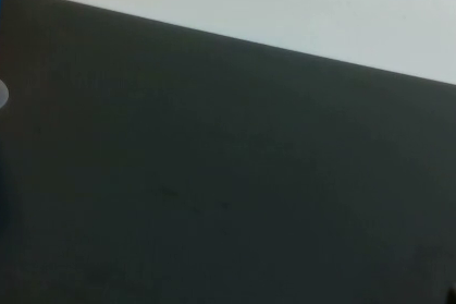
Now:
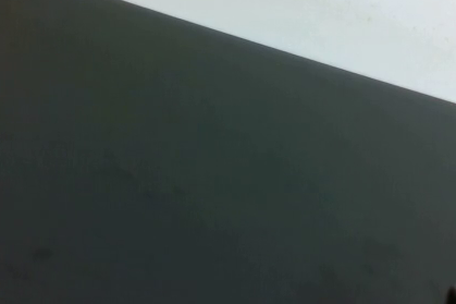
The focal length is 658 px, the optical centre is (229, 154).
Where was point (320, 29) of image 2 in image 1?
[354, 32]
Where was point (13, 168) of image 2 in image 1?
[64, 194]
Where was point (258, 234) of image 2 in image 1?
[307, 242]
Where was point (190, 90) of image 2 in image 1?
[229, 104]
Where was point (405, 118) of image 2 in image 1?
[448, 113]
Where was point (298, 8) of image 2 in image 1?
[331, 12]
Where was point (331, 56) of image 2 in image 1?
[367, 57]
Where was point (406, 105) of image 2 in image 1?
[448, 100]
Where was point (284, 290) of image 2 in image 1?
[337, 296]
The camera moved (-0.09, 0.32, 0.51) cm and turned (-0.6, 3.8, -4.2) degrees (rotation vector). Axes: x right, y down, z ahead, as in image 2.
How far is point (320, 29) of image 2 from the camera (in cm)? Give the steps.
Same point in image 1: (354, 32)
Lens distortion: small
Without the rotation = (354, 32) rotated by (0.6, -3.8, 4.2) degrees = (318, 34)
Disparity in y = 34 - 29 = 5 px, too small to triangulate
Estimated depth ~ 59.7 cm
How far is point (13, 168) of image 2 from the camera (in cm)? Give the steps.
Same point in image 1: (64, 194)
Lens distortion: small
Without the rotation = (64, 194) rotated by (0.6, -3.8, 4.2) degrees = (15, 174)
Disparity in y = 174 - 168 = 6 px, too small to triangulate
Estimated depth ~ 37.9 cm
